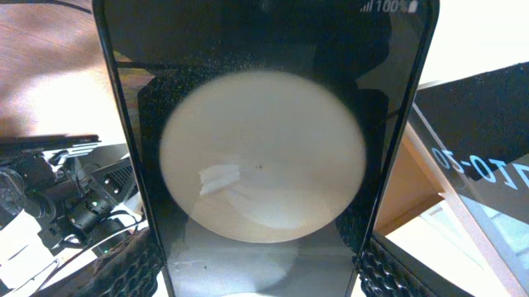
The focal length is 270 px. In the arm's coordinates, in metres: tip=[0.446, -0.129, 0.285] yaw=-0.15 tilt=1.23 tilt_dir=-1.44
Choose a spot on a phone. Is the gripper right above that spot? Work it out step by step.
Phone: pixel (318, 86)
Spot straight below the gripper: above the picture
Error right in the picture ≈ 0.042 m
Error up in the picture ≈ 0.027 m (as if seen from straight overhead; perspective puts the point's pixel below the landing spot)
Picture right, in the arm's axes = (cos(yaw), sin(yaw)) = (cos(-0.15), sin(-0.15)) = (0.989, -0.149)
Picture up, in the arm's axes = (-sin(yaw), cos(yaw)) = (0.149, 0.989)
Move = error right × picture right + error up × picture up = 0.042 × (0.989, -0.149) + 0.027 × (0.149, 0.989) = (0.046, 0.020) m
New position = tip + move = (0.446, -0.129) + (0.046, 0.020) = (0.492, -0.109) m
Length of the move = √(0.046² + 0.020²) = 0.050 m
Lined up (within 0.02 m)? 0.050 ≥ 0.02, so no
